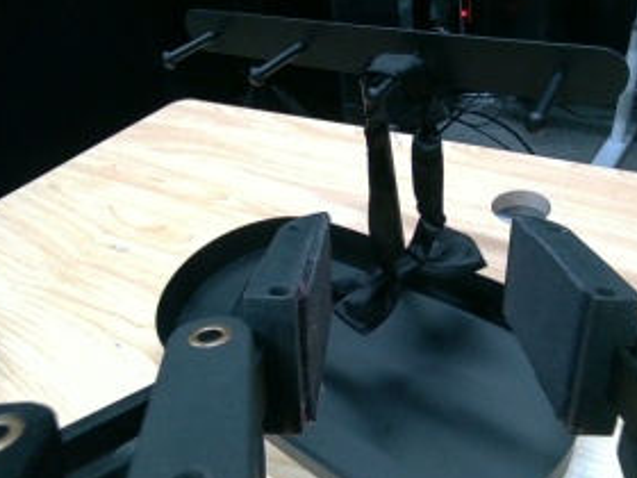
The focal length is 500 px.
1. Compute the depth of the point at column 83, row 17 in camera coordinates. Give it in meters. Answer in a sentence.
The point at column 83, row 17 lies at roughly 1.393 m from the camera.
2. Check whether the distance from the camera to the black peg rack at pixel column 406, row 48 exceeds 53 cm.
no
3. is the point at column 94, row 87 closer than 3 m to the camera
yes
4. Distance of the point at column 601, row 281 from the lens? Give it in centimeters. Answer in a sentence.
Seen from the camera, the point at column 601, row 281 lies at a depth of 7.2 cm.
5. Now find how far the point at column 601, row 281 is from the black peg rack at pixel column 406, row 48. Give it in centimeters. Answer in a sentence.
From the black peg rack at pixel column 406, row 48 to the point at column 601, row 281 it is 18.1 cm.
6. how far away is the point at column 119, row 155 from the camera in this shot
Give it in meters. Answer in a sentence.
The point at column 119, row 155 has a depth from the camera of 0.645 m.
